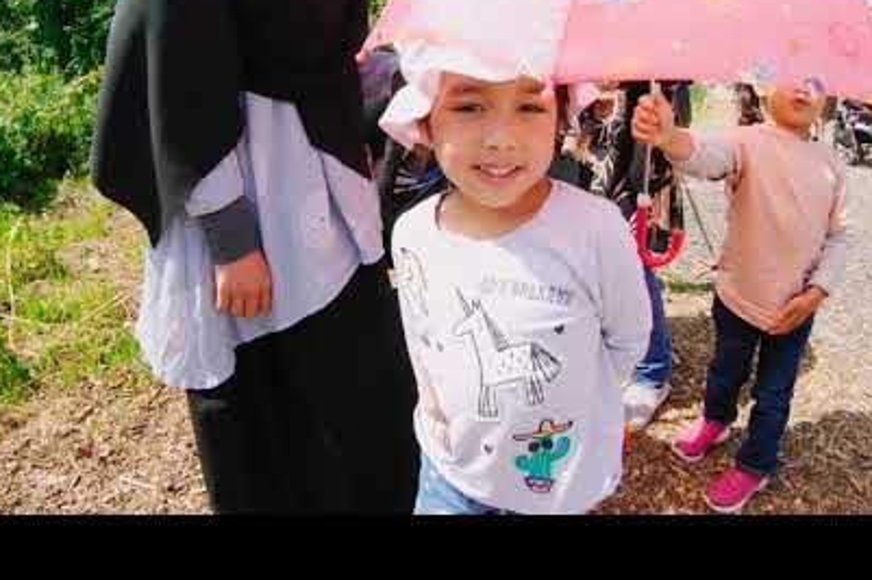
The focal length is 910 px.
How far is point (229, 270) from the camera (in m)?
1.196
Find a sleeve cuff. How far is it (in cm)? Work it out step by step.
Pixel: (231, 231)
Endpoints: (216, 263), (246, 198)
Span in the image = √((246 − 216)² + (263 − 198)²) = 72 px
Actual span ≈ 9.4 cm
Distance = focal length × actual span ÷ span in the image = 910 × 9.4 ÷ 72 = 118.8 cm
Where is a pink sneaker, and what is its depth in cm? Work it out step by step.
Pixel: (733, 489)
Endpoints: (707, 502), (766, 476)
Span in the image = √((766 − 707)² + (502 − 476)²) = 64 px
Actual span ≈ 12.7 cm
Distance = focal length × actual span ÷ span in the image = 910 × 12.7 ÷ 64 = 180.6 cm
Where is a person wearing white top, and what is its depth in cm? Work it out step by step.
Pixel: (512, 298)
Endpoints: (472, 59), (542, 511)
Span in the image = √((542 − 472)² + (511 − 59)²) = 457 px
Actual span ≈ 59.0 cm
Distance = focal length × actual span ÷ span in the image = 910 × 59.0 ÷ 457 = 117.5 cm
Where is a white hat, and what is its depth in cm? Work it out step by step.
Pixel: (429, 81)
Endpoints: (399, 90), (592, 83)
Span in the image = √((592 − 399)² + (90 − 83)²) = 193 px
Actual span ≈ 24.7 cm
Distance = focal length × actual span ÷ span in the image = 910 × 24.7 ÷ 193 = 116.5 cm
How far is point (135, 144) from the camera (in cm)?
115.2
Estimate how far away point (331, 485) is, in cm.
141.6
